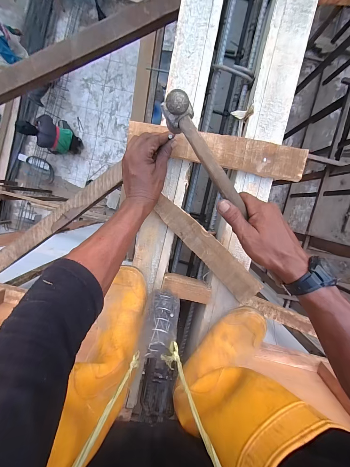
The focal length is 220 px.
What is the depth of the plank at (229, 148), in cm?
40.9
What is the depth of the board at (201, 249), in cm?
43.0
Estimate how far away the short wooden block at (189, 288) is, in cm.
46.0
